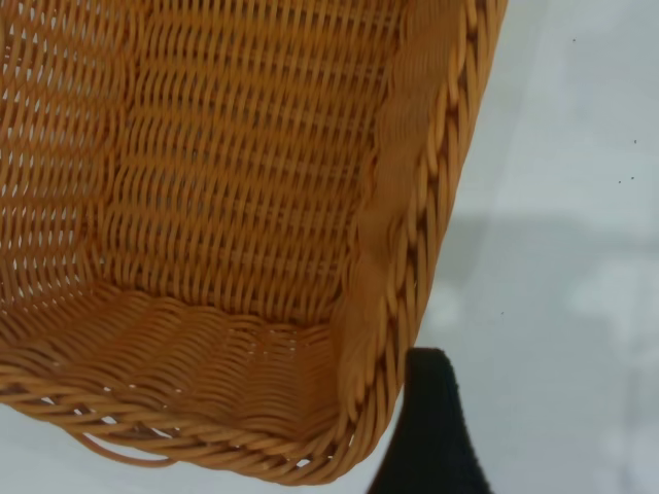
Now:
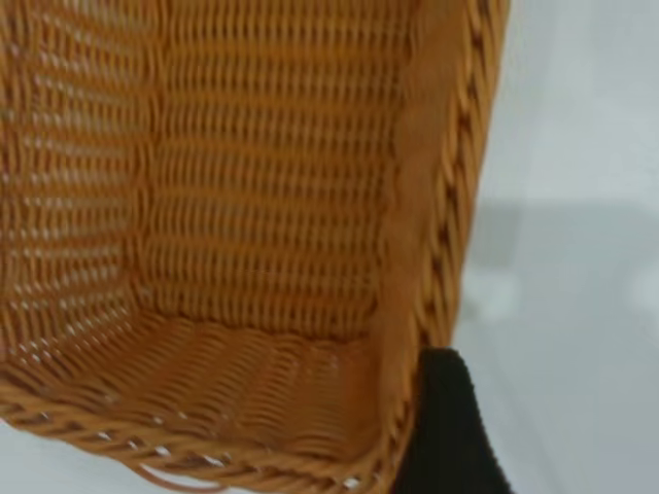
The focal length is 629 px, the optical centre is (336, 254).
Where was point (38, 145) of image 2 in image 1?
[5, 98]
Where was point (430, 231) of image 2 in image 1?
[409, 217]
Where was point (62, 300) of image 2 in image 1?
[14, 261]
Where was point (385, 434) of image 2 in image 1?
[344, 417]
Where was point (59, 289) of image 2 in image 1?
[11, 249]
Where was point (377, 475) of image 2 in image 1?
[331, 457]
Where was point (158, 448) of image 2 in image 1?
[104, 417]
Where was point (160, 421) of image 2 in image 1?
[109, 390]
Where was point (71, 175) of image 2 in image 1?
[37, 133]
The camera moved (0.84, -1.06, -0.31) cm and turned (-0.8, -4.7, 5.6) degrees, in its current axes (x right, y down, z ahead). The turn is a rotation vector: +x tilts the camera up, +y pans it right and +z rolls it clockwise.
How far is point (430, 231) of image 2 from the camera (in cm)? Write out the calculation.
Match in image 1: (409, 217)
Lens distortion: small
Without the rotation = (409, 217) rotated by (0.8, 4.7, -5.6) degrees = (457, 198)
Shift in y = 198 − 231 = -33 px
Pixels from centre = 198 − 254 = -56 px
Depth = (focal length × move down − pixels from centre × move ahead) / shift = (629 × (-1.06) − (-56) × (-0.31)) / (-33) = (-666.74 − 17.36) / (-33) = -684.1 / (-33) = 20.7 cm
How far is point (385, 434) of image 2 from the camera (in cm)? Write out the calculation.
Match in image 1: (344, 417)
Lens distortion: small
Without the rotation = (344, 417) rotated by (0.8, 4.7, -5.6) degrees = (411, 404)
Shift in y = 404 − 434 = -30 px
Pixels from centre = 404 − 254 = 150 px
Depth = (focal length × move down − pixels from centre × move ahead) / shift = (629 × (-1.06) − 150 × (-0.31)) / (-30) = (-666.74 − (-46.5)) / (-30) = -620.24 / (-30) = 20.7 cm
